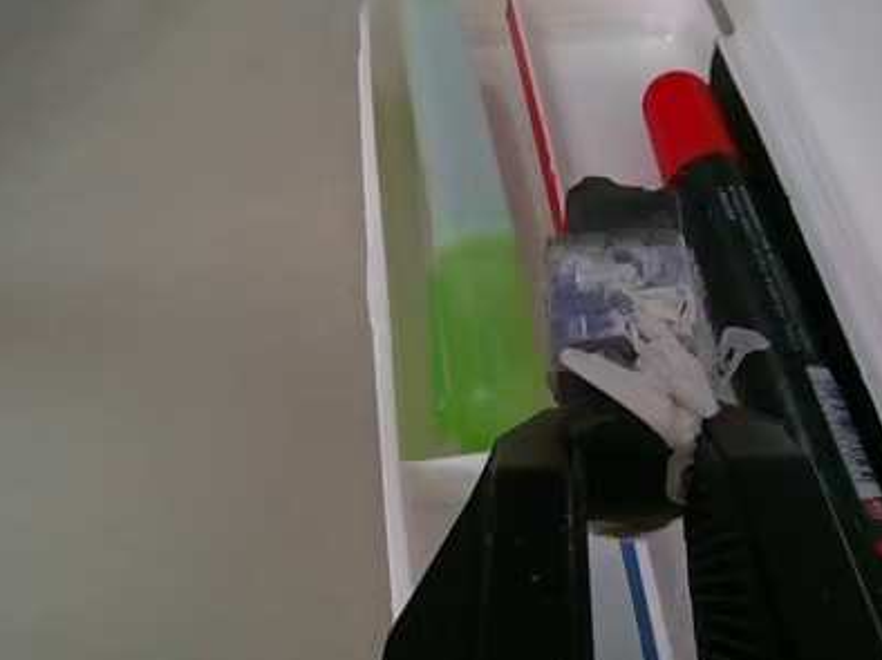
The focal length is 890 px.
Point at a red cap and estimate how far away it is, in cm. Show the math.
Location: (681, 108)
Edge pixels: (650, 136), (716, 109)
Size in pixels = √((716 − 650)² + (136 − 109)²) = 71 px
Actual size ≈ 1.7 cm
Distance = focal length × actual size ÷ size in pixels = 890 × 1.7 ÷ 71 = 21.3 cm
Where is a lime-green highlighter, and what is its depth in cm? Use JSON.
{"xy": [491, 388], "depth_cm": 16.6}
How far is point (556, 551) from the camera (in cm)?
6.9
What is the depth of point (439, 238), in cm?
18.4
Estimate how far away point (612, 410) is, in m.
0.090
